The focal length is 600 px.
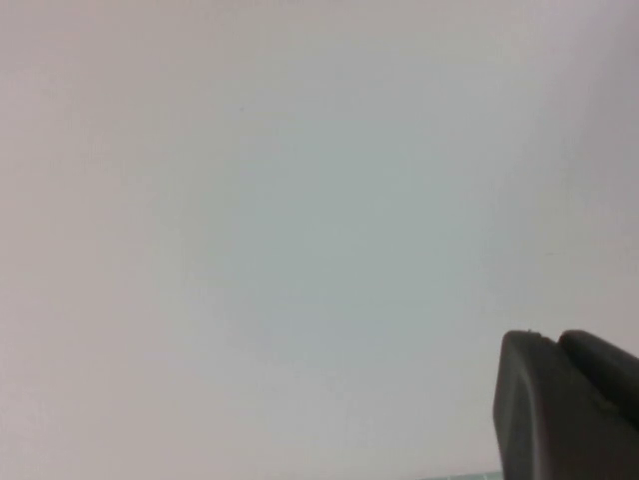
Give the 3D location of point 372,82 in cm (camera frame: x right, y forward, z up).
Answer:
(6.2, 65.6, 17.9)

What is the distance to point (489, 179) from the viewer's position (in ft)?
2.29

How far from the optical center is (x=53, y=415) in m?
0.66

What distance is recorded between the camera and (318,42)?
2.103 ft

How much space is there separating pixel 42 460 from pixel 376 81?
0.55 meters

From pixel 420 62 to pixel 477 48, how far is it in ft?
0.20

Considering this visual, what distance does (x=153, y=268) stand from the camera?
0.66 metres

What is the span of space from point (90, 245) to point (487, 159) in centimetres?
45.0

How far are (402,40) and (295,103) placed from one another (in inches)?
5.18

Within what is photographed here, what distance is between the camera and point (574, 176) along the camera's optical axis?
0.71 meters

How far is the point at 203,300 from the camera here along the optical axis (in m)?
0.67

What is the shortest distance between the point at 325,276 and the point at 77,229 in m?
0.27

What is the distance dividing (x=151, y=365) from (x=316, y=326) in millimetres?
187

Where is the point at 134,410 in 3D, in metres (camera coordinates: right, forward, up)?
(-0.200, 0.672, -0.180)

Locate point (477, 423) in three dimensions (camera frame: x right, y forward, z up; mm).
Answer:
(197, 737, -214)

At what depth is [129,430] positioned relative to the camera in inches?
26.54

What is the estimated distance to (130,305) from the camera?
65.7 centimetres

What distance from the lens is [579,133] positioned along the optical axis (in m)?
0.69
